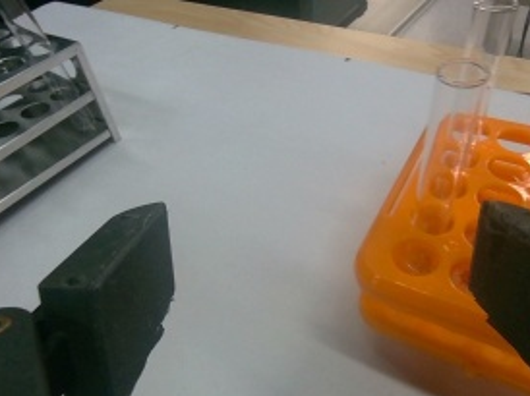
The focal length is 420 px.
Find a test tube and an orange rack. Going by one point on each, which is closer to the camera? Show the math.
Test tube: at (459, 101), depth ≈ 12.5 cm
Orange rack: at (420, 310), depth ≈ 15.6 cm
Depths: 12.5 < 15.6
Answer: test tube
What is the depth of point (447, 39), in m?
1.855
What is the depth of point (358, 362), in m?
0.187
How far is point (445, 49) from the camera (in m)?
0.415
